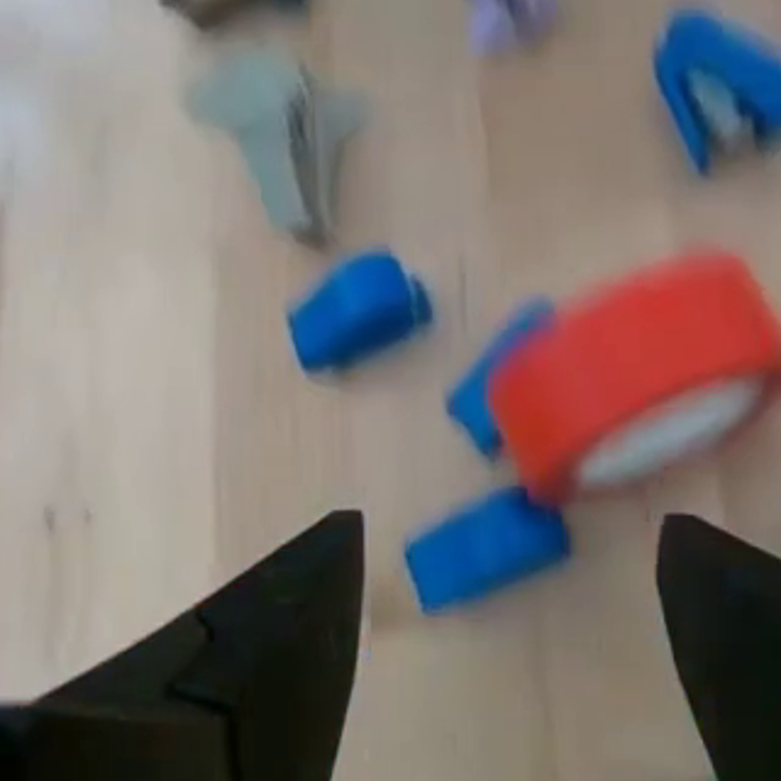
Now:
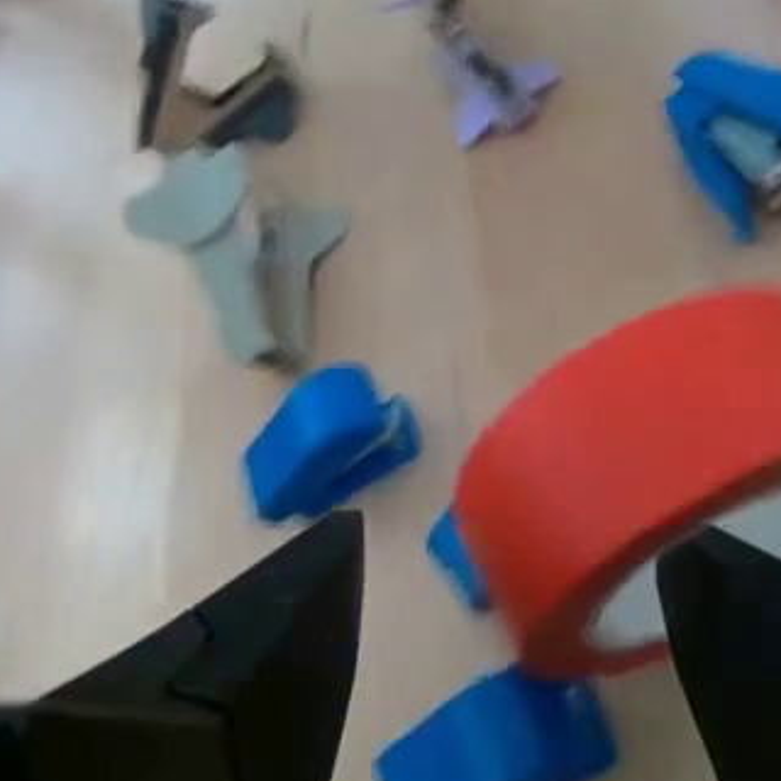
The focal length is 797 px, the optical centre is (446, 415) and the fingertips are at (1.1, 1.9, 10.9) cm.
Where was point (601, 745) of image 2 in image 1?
[564, 546]
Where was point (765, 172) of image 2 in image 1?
[723, 126]
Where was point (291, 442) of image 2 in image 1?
[333, 313]
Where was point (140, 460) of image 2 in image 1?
[182, 312]
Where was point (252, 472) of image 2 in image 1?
[295, 334]
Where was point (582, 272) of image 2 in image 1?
[571, 184]
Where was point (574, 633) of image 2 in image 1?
[567, 475]
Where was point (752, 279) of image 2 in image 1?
[703, 225]
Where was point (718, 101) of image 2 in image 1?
[695, 60]
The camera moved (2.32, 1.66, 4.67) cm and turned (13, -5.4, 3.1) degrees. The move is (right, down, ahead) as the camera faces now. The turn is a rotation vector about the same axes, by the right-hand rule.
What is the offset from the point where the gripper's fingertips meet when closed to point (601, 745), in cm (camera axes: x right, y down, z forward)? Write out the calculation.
Same point in image 1: (564, 546)
Lens distortion: small
With the camera's turn undone = (564, 546) rotated by (-13, 5.4, -3.1) degrees = (666, 738)
Parallax in x = 666 − 601 = 65 px
Pixels from centre = 666 − 446 = 220 px
Depth = (focal length × move right − pixels from centre × move ahead) / parallax = (797 × 2.32 − 220 × 4.67) / 65 = (1849.04 − 1027.4) / 65 = 821.64 / 65 = 12.6 cm
Right of the camera = (x − centre x) × depth / focal length = (601 − 446) × 12.6 / 797 = 2.5 cm
Down from the camera = (y − centre y) × depth / focal length = (745 − 415) × 12.6 / 797 = 5.2 cm
From the fingertips = (right, down, depth) − fingertips = (2.5, 5.2, 12.6) − (1.1, 1.9, 10.9) = (1.4, 3.3, 1.7) cm
Between the fingers? no
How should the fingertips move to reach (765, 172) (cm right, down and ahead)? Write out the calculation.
Same point in image 1: (723, 126)
Lens distortion: small
With the camera's turn undone = (723, 126) rotated by (-13, 5.4, -3.1) degrees = (781, 296)
Parallax in y = 296 − 172 = 124 px
Pixels from centre = 296 − 415 = -119 px
Depth = (focal length × move down − pixels from centre × move ahead) / parallax = (797 × 1.66 − (-119) × 4.67) / 124 = (1323.02 − (-555.73)) / 124 = 1878.75 / 124 = 15.2 cm
Right of the camera = (x − centre x) × depth / focal length = (765 − 446) × 15.2 / 797 = 6.1 cm
Down from the camera = (y − centre y) × depth / focal length = (172 − 415) × 15.2 / 797 = -4.6 cm
From the fingertips = (right, down, depth) − fingertips = (6.1, -4.6, 15.2) − (1.1, 1.9, 10.9) = (5.0, -6.5, 4.3) cm
Between the fingers? no
